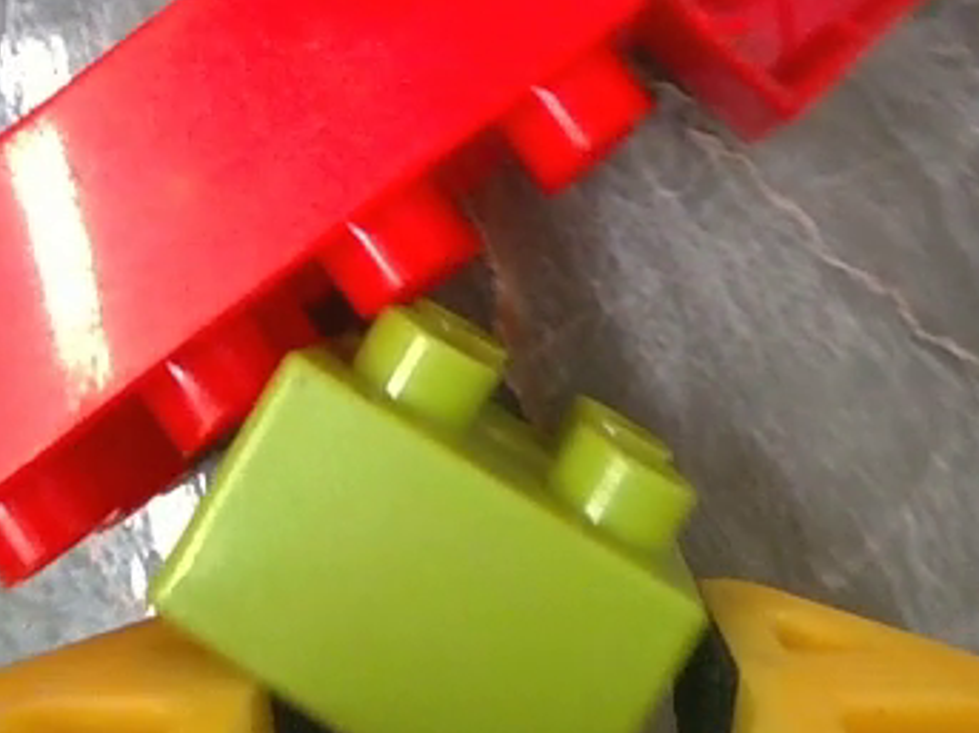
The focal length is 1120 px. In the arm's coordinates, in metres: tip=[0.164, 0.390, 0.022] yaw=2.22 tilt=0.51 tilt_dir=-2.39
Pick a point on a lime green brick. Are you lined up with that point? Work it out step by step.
Lime green brick: pixel (455, 586)
Spot straight below the gripper: (506, 632)
Error right in the image ≈ -0.002 m
Error up in the image ≈ 0.010 m
Image right, in the arm's axes = (cos(yaw), sin(yaw)) = (cos(2.22), sin(2.22)) = (-0.605, 0.797)
Image up, in the arm's axes = (-sin(yaw), cos(yaw)) = (-0.797, -0.605)
Move = error right * image right + error up * image up = -0.002 * (-0.605, 0.797) + 0.010 * (-0.797, -0.605) = (-0.007, -0.008) m
Target = tip + move = (0.164, 0.390) + (-0.007, -0.008) = (0.157, 0.382) m
Distance to move = sqrt((-0.007)^2 + (-0.008)^2) = 0.011 m
Lined up (within 0.02 m)? 0.011 < 0.02, so yes
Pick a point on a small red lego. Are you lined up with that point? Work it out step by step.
Small red lego: pixel (18, 363)
Spot straight below the gripper: (506, 632)
Error right in the image ≈ -0.030 m
Error up in the image ≈ 0.024 m
Image right, in the arm's axes = (cos(yaw), sin(yaw)) = (cos(2.22), sin(2.22)) = (-0.605, 0.797)
Image up, in the arm's axes = (-sin(yaw), cos(yaw)) = (-0.797, -0.605)
Move = error right * image right + error up * image up = -0.030 * (-0.605, 0.797) + 0.024 * (-0.797, -0.605) = (-0.001, -0.038) m
Target = tip + move = (0.164, 0.390) + (-0.001, -0.038) = (0.163, 0.352) m
Distance to move = sqrt((-0.001)^2 + (-0.038)^2) = 0.038 m
Lined up (within 0.02 m)? 0.038 >= 0.02, so no
